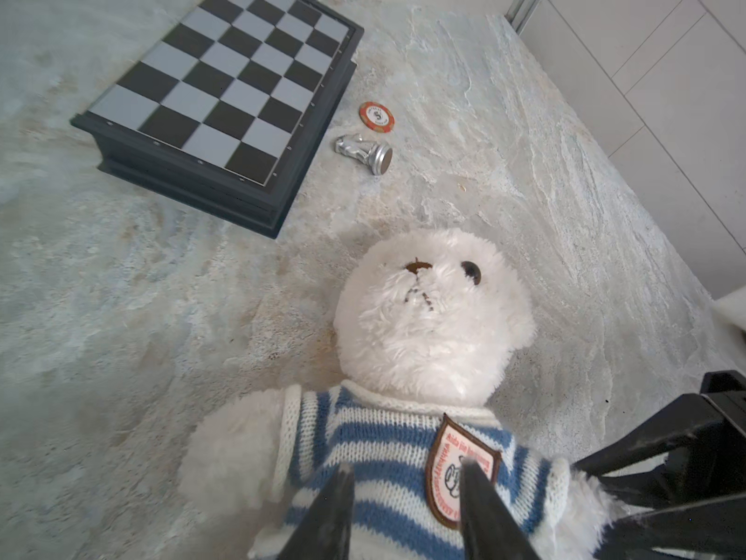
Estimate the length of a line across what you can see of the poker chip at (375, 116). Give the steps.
Actual span ~ 4.0 cm
Opposite edges: (359, 108), (393, 125)
Apparent span = sqrt((393 - 359)**2 + (125 - 108)**2) = 38 px
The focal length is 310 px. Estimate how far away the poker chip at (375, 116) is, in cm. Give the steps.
Distance from the camera = focal length * actual span / apparent span = 310 * 4.0 / 38 = 32.6 cm
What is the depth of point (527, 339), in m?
0.201
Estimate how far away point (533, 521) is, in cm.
15.5
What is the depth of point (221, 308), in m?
0.219
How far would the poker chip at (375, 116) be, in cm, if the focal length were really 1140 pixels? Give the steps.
Distance from the camera = focal length * actual span / apparent span = 1140 * 4.0 / 38 = 120.0 cm
